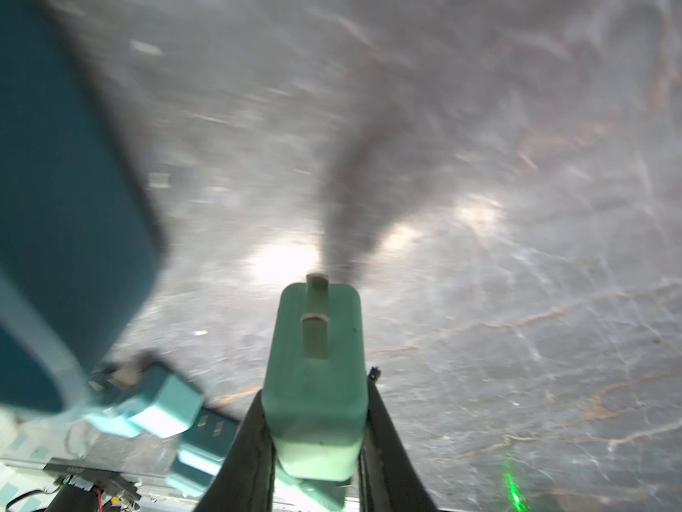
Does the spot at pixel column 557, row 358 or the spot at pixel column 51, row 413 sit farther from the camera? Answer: The spot at pixel column 557, row 358
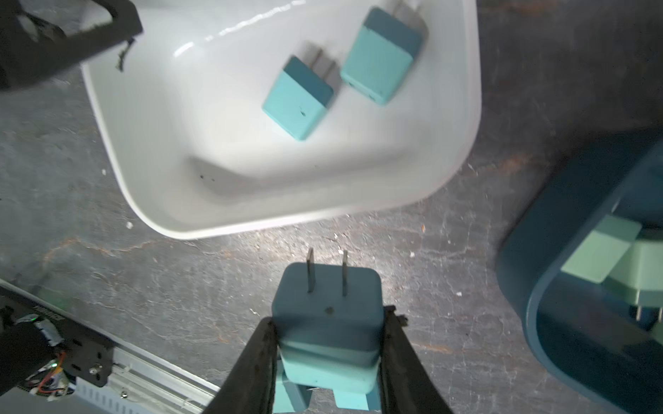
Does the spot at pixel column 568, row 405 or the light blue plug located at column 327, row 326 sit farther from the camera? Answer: The spot at pixel column 568, row 405
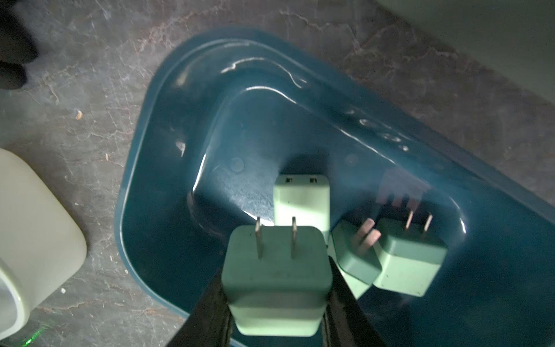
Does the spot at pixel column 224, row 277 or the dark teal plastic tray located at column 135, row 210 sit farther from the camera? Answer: The dark teal plastic tray located at column 135, row 210
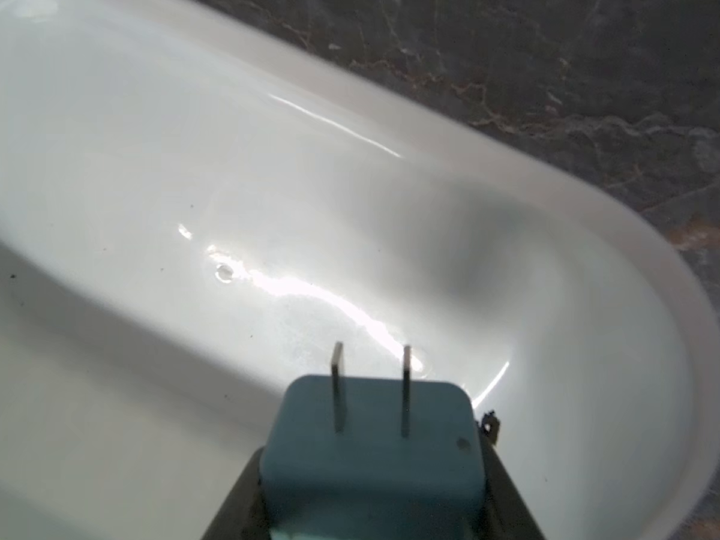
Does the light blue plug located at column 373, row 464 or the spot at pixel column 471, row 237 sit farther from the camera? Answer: The spot at pixel column 471, row 237
